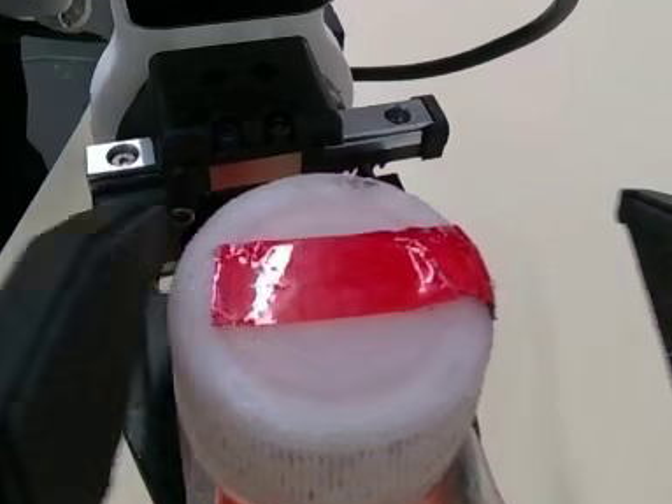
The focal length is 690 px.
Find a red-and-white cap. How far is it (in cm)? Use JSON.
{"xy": [330, 308], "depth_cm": 8.7}
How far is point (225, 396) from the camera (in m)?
0.081
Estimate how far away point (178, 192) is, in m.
0.136
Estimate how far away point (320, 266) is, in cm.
9.0
